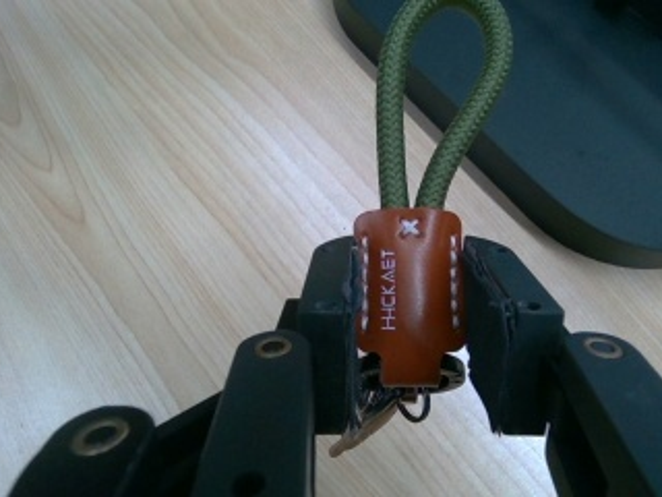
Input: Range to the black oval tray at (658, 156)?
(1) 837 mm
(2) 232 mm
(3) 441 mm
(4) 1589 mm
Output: 2
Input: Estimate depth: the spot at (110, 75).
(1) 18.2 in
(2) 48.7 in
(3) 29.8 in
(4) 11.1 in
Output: 4
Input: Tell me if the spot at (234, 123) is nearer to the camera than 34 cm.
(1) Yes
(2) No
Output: 1
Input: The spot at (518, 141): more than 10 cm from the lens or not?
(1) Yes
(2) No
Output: 1
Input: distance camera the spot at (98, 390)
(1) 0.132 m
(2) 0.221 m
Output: 2
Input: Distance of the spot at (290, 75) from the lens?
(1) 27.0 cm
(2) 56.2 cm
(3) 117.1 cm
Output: 1
